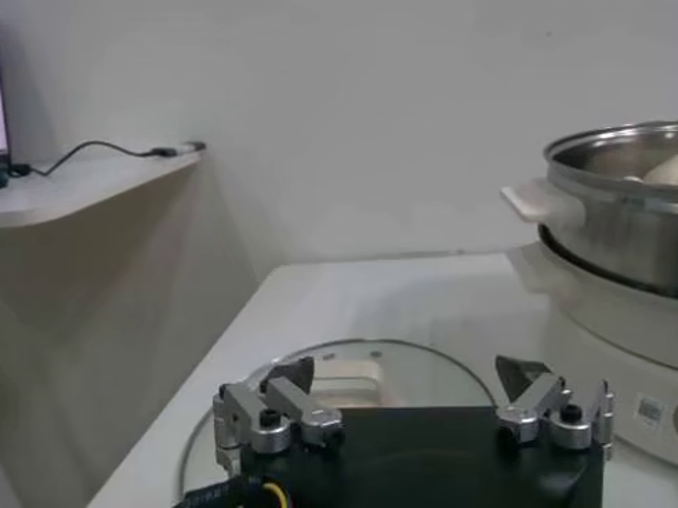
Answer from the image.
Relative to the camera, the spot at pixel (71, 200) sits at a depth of 509 mm.
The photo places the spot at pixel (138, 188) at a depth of 812 mm.
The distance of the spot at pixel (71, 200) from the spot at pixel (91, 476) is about 872 mm.
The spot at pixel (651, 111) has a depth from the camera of 613 mm.
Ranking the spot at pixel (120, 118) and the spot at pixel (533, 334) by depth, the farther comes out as the spot at pixel (120, 118).
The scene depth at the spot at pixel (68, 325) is 940 mm.
